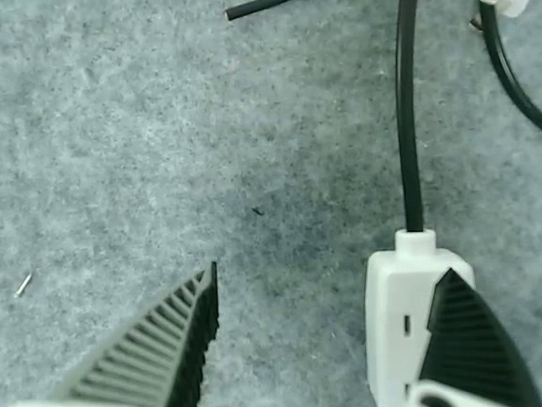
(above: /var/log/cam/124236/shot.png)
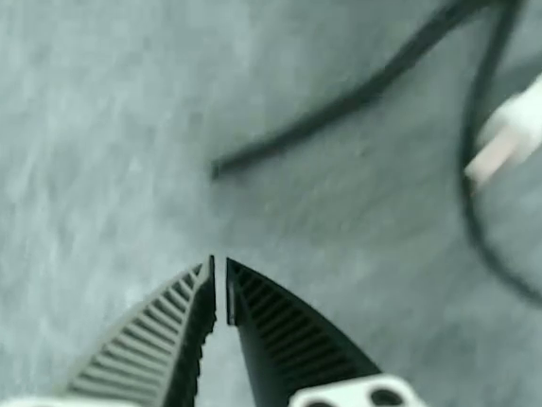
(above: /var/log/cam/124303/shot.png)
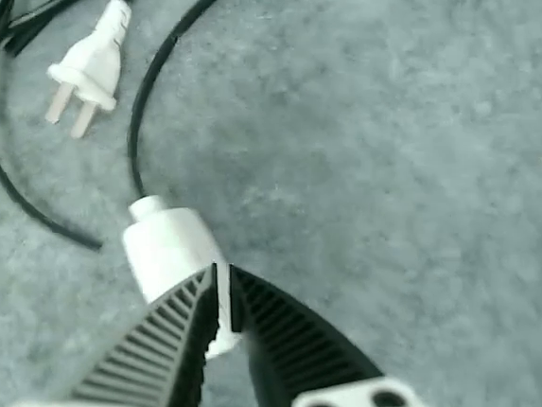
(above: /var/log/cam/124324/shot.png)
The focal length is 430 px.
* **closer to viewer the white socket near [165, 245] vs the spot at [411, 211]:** white socket near [165, 245]
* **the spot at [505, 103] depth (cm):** 17.4
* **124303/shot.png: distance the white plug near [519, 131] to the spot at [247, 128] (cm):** 7.8
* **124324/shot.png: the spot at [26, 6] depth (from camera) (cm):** 16.8
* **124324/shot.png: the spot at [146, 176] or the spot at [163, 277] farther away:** spot at [146, 176]
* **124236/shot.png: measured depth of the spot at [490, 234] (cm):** 15.0
